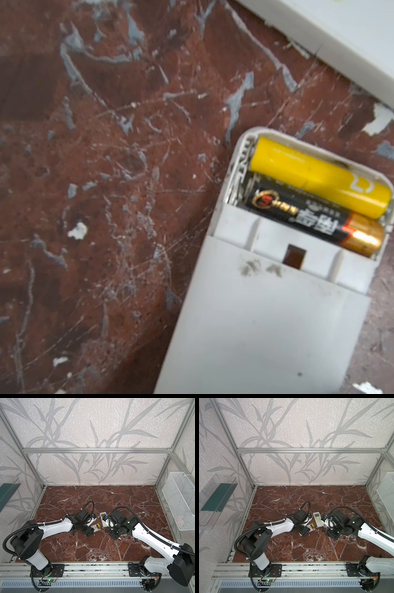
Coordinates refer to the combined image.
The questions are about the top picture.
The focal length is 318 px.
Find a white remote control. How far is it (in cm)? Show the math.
Location: (254, 354)
Edge pixels: (177, 323), (344, 379)
Apparent size = √((344 − 177)² + (379 − 323)²) = 176 px
Real size ≈ 5.2 cm
Distance = focal length × real size ÷ apparent size = 318 × 5.2 ÷ 176 = 9.4 cm
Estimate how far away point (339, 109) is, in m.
0.106
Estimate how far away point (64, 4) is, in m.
0.102
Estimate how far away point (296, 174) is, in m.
0.094
